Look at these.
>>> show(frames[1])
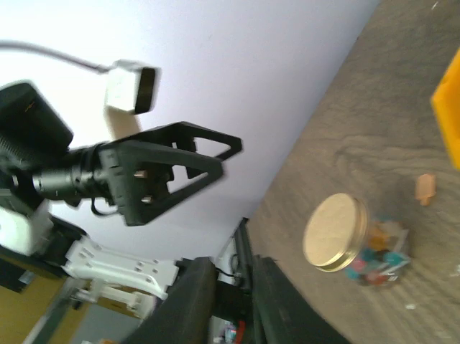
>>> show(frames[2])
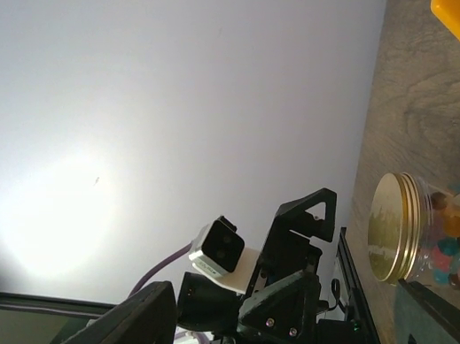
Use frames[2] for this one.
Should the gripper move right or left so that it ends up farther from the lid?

left

